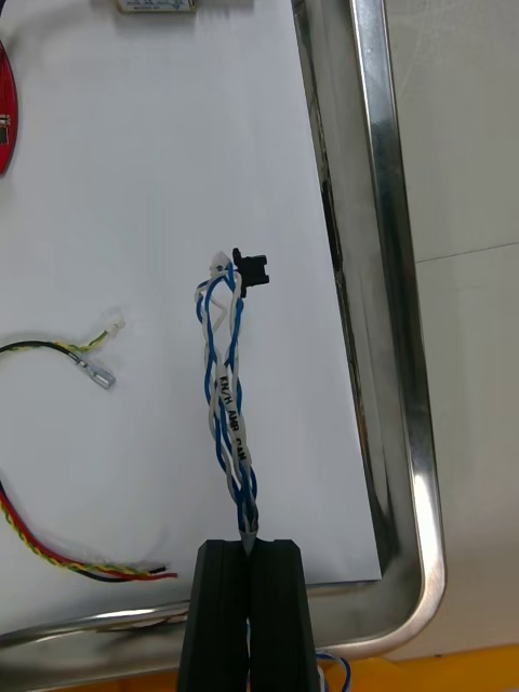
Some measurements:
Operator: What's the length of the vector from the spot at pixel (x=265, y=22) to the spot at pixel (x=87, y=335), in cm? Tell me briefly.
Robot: I'd say 14.4 cm.
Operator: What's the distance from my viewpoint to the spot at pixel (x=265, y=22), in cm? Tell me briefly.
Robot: The camera is 16.1 cm from the spot at pixel (x=265, y=22).
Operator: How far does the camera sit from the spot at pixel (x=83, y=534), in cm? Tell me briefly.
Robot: 20.4 cm, roughly.
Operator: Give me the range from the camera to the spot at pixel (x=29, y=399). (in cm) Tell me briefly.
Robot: The depth is 19.0 cm.
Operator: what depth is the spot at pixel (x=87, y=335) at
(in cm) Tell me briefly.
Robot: Maybe 18.5 cm.
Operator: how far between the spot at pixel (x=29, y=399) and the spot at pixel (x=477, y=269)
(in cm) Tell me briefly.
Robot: Around 20.5 cm, point to point.
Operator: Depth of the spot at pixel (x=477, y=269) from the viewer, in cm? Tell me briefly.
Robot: Close to 18.2 cm.
